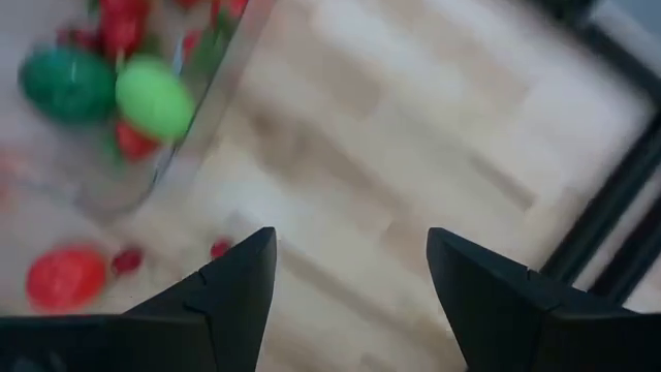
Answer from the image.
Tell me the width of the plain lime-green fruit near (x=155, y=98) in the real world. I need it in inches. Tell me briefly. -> Close to 2.6 in.
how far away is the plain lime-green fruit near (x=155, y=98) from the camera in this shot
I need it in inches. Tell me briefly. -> The camera is 10.2 in from the plain lime-green fruit near (x=155, y=98).
